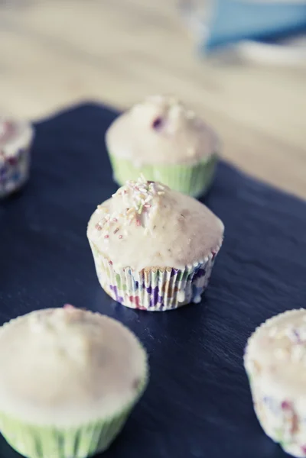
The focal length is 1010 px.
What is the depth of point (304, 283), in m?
0.536
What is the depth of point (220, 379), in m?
0.473
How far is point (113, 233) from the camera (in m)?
0.501
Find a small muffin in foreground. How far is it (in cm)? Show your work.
Location: (153, 246)
Endpoints: (96, 210), (206, 280)
Size in the image = sqrt((206 - 96)^2 + (280 - 210)^2) = 130 px
True size: about 6.5 cm
Distance = focal length * true size / size in the image = 1010 * 6.5 / 130 = 50.5 cm
